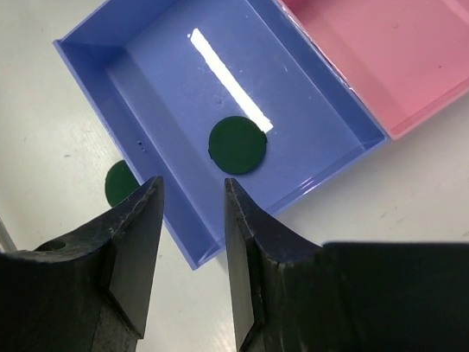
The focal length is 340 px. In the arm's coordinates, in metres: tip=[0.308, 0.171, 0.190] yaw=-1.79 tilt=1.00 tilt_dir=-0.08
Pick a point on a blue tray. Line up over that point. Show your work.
Blue tray: at (104, 92)
Spot straight below the gripper: (240, 183)
Offset right in the image: about -0.118 m
Offset up in the image: about 0.081 m
Image right, in the arm's axes = (cos(yaw), sin(yaw)) = (cos(-1.79), sin(-1.79)) = (-0.217, -0.976)
Image up, in the arm's axes = (-sin(yaw), cos(yaw)) = (0.976, -0.217)
Move = offset right * image right + offset up * image up = -0.118 * (-0.217, -0.976) + 0.081 * (0.976, -0.217) = (0.105, 0.098) m
Target = tip + move = (0.308, 0.171) + (0.105, 0.098) = (0.413, 0.269) m
Distance to move = sqrt(0.105^2 + 0.098^2) = 0.144 m
Already lined up (within 0.02 m)? 0.144 >= 0.02, so no
